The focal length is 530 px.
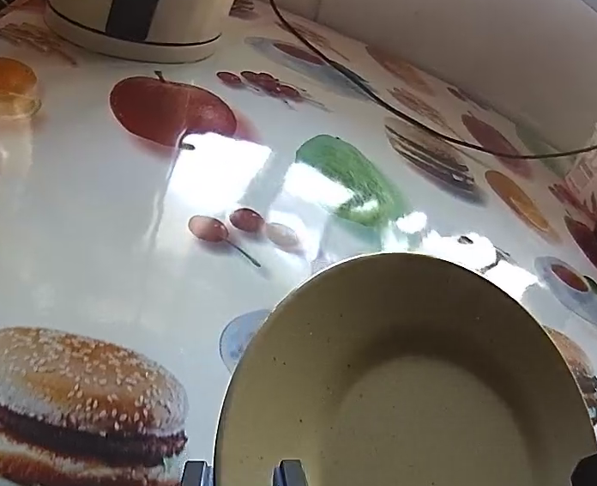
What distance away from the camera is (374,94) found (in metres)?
0.487

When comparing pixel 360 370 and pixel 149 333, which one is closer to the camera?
pixel 360 370

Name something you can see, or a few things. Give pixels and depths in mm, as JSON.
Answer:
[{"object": "table", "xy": [87, 215], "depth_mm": 235}, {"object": "plate", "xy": [413, 421], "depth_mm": 150}]

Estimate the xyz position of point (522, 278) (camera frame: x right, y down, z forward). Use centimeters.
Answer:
(17.1, 2.1, 37.6)

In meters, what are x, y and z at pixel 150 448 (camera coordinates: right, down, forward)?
(-0.053, 0.073, 0.173)

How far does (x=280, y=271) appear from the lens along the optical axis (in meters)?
0.263

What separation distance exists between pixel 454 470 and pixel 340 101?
0.347 meters

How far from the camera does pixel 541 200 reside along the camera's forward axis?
51.4 cm

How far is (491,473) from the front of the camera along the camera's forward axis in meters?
0.152

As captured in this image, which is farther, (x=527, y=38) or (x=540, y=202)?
(x=527, y=38)

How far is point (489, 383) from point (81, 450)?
0.472ft

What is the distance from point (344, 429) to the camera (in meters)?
0.139

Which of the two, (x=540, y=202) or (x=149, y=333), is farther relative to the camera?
(x=540, y=202)

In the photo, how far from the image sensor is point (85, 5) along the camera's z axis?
0.324 m

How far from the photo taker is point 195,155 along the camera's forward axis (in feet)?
0.983

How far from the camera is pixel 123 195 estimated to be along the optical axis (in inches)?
9.98

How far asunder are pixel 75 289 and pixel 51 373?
1.62 inches

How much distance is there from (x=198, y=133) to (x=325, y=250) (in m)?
0.106
